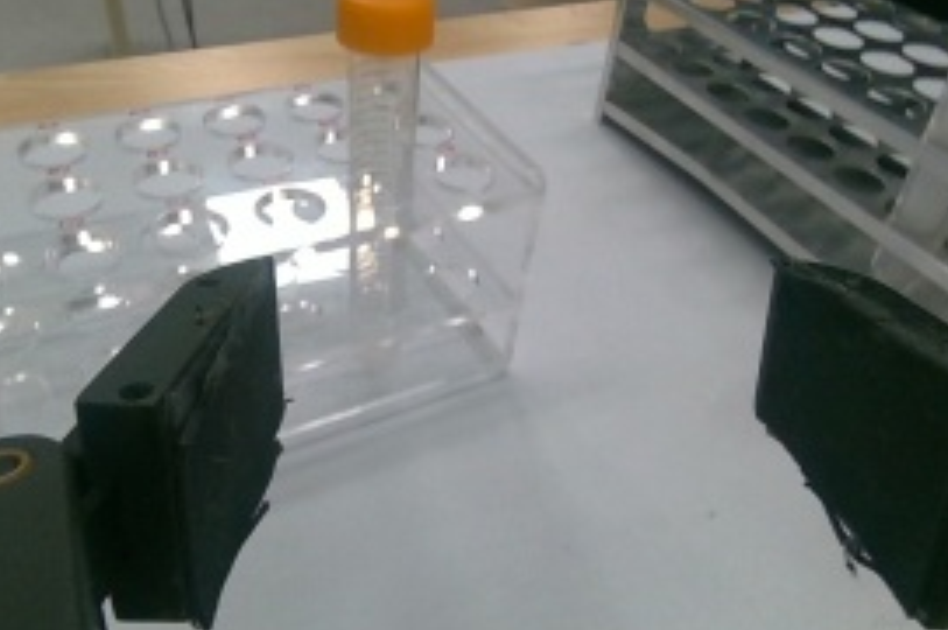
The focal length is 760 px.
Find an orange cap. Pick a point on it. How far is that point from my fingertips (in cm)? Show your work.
Where the fingertips would meet: pixel (511, 311), depth ≈ 11.2 cm
Orange cap: pixel (386, 1), depth ≈ 15.6 cm
Ahead = object depth - fingertip depth = 15.6 - 11.2 = 4.4 cm
Right of the fingertips ≈ -2.2 cm
Down from the fingertips ≈ -6.3 cm
Total distance = sqrt(ahead^2 + right^2 + down^2) = sqrt(4.4^2 + (-2.2)^2 + (-6.3)^2) = 8.0 cm
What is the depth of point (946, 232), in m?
0.245
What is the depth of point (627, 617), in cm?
18.7
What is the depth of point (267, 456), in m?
0.091
